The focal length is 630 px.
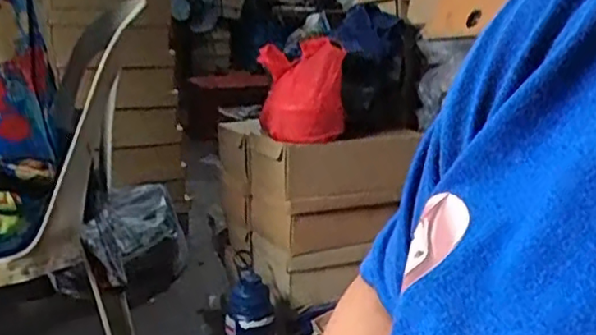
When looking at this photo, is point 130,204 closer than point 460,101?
No

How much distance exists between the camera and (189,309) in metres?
1.627

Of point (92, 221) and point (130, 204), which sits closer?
point (92, 221)

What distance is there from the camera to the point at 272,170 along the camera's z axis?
1146 millimetres

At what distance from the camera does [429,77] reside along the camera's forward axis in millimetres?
1254

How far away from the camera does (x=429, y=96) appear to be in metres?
1.250

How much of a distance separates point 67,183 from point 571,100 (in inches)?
32.15

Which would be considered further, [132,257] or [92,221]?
[132,257]

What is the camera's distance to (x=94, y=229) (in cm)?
103.7

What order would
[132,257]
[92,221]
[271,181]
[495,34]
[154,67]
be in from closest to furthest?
[495,34], [92,221], [271,181], [132,257], [154,67]

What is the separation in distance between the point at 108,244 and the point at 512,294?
960mm

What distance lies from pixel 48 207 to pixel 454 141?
0.765 metres

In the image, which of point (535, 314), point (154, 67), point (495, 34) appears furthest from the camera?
point (154, 67)

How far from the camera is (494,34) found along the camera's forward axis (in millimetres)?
251

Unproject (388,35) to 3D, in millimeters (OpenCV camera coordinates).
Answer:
(181, -263, 1257)

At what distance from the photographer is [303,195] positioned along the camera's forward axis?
1.154m

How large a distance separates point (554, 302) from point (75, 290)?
154.4 centimetres

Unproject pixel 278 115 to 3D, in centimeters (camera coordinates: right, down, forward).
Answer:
(-3.5, -9.5, 114.7)

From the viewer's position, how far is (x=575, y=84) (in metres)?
0.203

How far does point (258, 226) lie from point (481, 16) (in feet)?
1.901

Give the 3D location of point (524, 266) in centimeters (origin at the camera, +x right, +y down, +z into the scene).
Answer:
(6.9, 3.0, 19.3)

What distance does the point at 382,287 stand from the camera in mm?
347

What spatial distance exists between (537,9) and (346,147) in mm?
977
